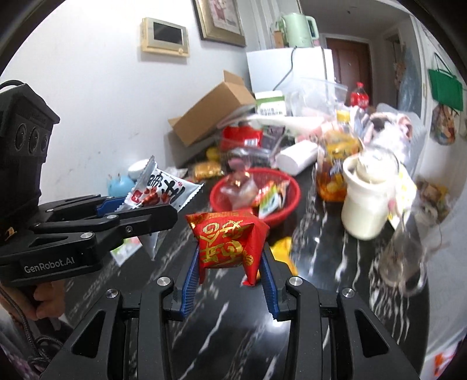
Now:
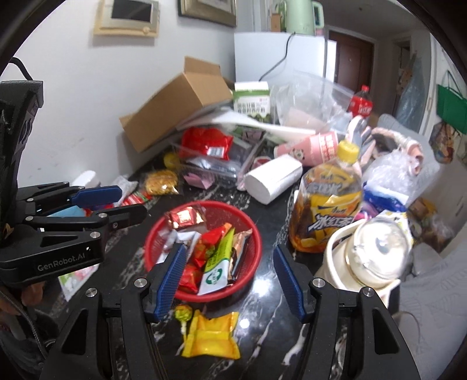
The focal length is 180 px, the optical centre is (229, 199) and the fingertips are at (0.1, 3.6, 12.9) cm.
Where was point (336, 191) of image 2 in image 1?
[342, 141]
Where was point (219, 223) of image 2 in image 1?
[264, 181]
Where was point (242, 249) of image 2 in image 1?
[285, 193]
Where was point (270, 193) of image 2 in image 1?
[298, 165]
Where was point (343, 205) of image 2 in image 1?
[349, 150]
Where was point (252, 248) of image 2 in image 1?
[292, 192]
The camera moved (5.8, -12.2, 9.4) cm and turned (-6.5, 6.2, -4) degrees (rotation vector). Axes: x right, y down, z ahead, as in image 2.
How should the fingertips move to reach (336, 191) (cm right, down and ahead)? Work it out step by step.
In image 1: (342, 141)
Lens distortion: too large to triangulate
Depth ≈ 20.3 cm
Right of the camera ≈ 13.7 cm
Down from the camera ≈ -1.0 cm
From the fingertips = (right, down, depth) − fingertips = (13.7, -1.0, 20.3) − (0.1, 3.6, 12.9) = (13.6, -4.6, 7.4) cm
Is that point where the fingertips would close? no
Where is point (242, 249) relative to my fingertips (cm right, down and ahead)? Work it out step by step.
In image 1: (285, 193)
Lens distortion: small
With the camera's turn undone = (285, 193) rotated by (6.5, -6.2, 4) degrees = (266, 176)
Parallax in y = 176 − 249 = -73 px
Pixels from centre = 176 − 199 = -23 px
Depth = (focal length × move down − pixels from centre × move ahead) ÷ parallax = (180 × (-12.2) − (-23) × 9.4) ÷ (-73) = (-2196 − (-216.2)) ÷ (-73) = -1979.8 ÷ (-73) = 27.1 cm
Right of the camera ≈ 1.9 cm
Down from the camera ≈ 7.7 cm
From the fingertips = (right, down, depth) − fingertips = (1.9, 7.7, 27.1) − (0.1, 3.6, 12.9) = (1.8, 4.1, 14.2) cm
Is that point where the fingertips would close? no
